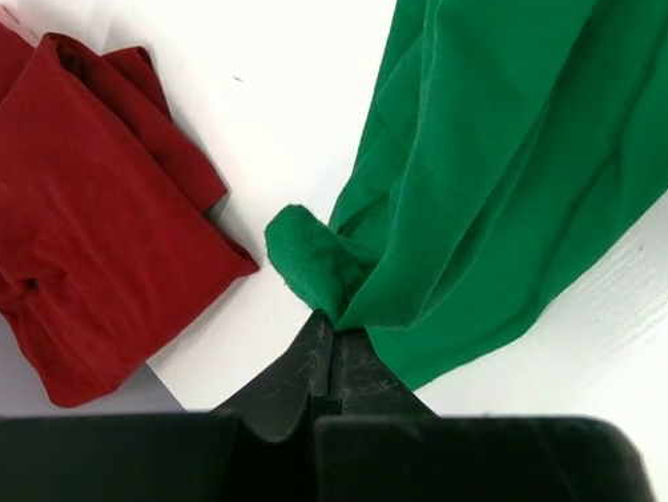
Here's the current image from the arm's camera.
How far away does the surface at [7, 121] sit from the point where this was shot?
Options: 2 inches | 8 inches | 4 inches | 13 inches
13 inches
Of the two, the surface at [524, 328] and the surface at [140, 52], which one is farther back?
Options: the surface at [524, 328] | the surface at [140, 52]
the surface at [140, 52]
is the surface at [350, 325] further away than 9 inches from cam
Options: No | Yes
No
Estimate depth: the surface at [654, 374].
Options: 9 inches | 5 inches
9 inches
